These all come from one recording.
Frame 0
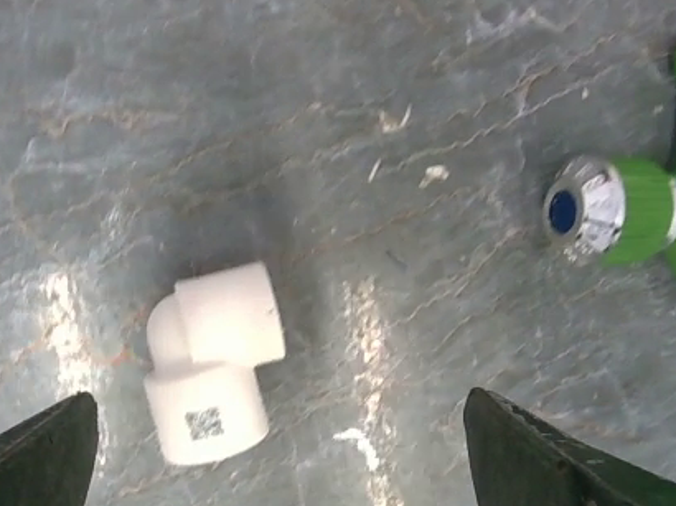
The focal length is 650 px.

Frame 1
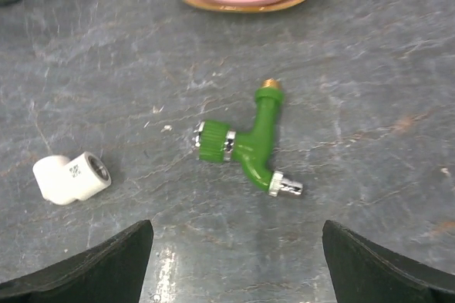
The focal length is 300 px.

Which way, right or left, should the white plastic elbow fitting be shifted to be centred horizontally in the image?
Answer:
Right
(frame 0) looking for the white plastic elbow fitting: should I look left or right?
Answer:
Left
